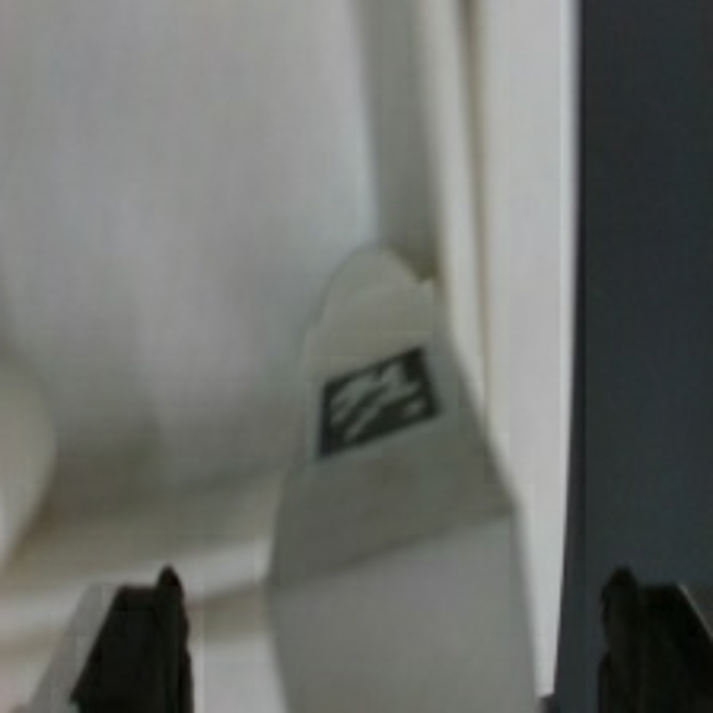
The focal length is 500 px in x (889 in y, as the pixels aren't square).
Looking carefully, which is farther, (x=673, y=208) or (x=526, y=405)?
(x=673, y=208)

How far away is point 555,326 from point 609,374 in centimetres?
4.7

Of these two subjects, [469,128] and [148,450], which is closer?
[469,128]

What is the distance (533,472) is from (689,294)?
0.07m

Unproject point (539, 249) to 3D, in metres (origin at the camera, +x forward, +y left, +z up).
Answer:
(0.124, -0.044, 0.014)

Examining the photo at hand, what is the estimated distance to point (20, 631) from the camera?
13.9cm

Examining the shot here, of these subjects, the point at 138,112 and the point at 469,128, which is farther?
the point at 138,112

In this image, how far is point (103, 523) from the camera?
6.17 inches

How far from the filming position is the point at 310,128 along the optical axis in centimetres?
14.2

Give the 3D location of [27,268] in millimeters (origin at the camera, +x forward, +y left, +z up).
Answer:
(146, 97, 13)

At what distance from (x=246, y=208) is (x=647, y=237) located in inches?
4.76

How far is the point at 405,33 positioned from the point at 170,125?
0.219 ft

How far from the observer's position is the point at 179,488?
0.16 m

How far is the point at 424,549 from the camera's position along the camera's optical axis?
0.06 m

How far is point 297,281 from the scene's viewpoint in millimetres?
150

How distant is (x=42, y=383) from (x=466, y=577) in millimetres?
140

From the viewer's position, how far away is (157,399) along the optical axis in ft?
0.51

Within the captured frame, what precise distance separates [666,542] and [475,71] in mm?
123

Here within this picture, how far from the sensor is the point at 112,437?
15.6 centimetres

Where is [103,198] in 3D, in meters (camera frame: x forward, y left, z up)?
(0.143, 0.073, 0.024)

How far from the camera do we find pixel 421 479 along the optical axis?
0.07m
